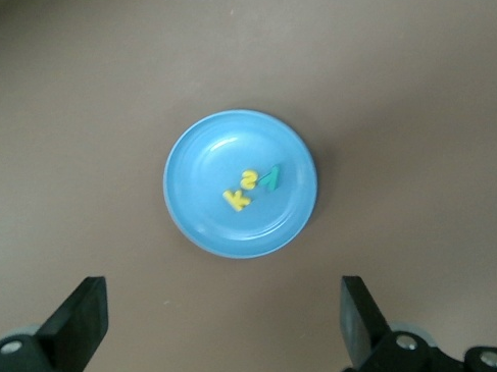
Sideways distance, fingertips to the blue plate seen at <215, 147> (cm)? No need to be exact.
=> Left: 4 cm.
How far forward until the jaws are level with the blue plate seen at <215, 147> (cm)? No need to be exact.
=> 36 cm.
